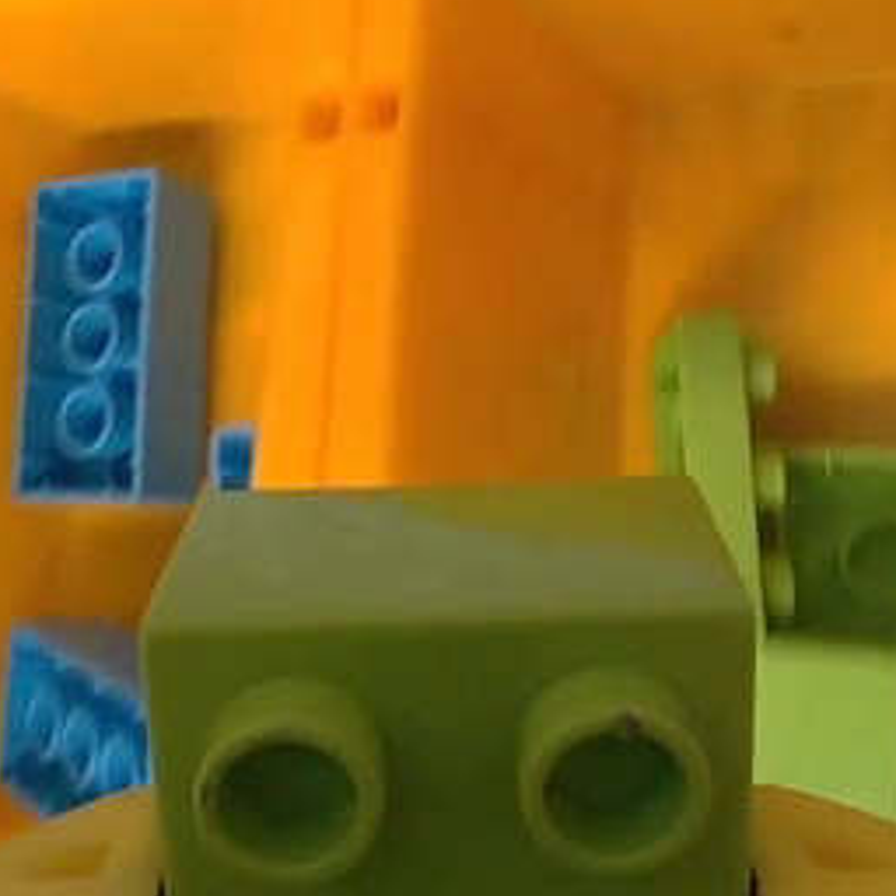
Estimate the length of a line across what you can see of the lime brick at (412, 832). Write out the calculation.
Actual span ~ 3.0 cm
Opposite edges: (163, 838), (750, 826)
Span in the image = sqrt((750 - 163)**2 + (838 - 826)**2) = 587 px
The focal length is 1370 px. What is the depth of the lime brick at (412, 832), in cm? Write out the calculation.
Distance from the camera = focal length * actual span / span in the image = 1370 * 3.0 / 587 = 7.0 cm
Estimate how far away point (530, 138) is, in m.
0.204
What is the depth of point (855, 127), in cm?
22.4
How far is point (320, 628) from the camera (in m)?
0.067
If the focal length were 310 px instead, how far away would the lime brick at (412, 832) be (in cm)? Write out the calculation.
Distance from the camera = focal length * actual span / span in the image = 310 * 3.0 / 587 = 1.6 cm
